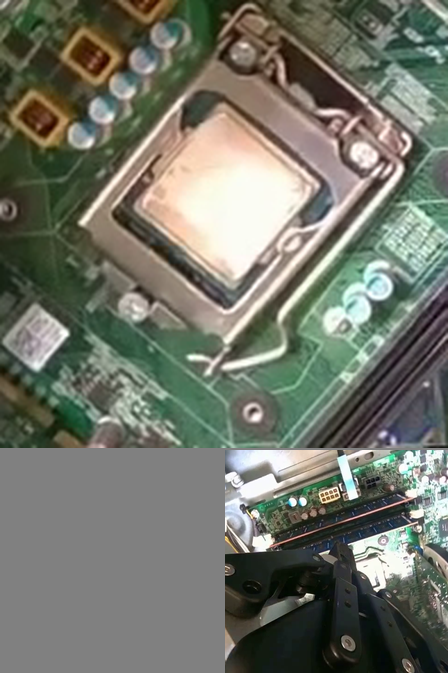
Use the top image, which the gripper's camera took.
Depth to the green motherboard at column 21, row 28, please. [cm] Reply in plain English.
The distance from the camera to the green motherboard at column 21, row 28 is 21.7cm.
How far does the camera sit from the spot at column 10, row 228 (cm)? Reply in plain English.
Seen from the camera, the spot at column 10, row 228 lies at a depth of 22.6cm.
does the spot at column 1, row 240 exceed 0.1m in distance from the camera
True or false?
True.
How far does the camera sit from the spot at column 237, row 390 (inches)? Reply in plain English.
The camera is separated from the spot at column 237, row 390 by 8.8in.
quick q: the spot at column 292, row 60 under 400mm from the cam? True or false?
True.
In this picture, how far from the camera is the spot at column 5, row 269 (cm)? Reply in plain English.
In this image, the depth of the spot at column 5, row 269 is roughly 22.8cm.
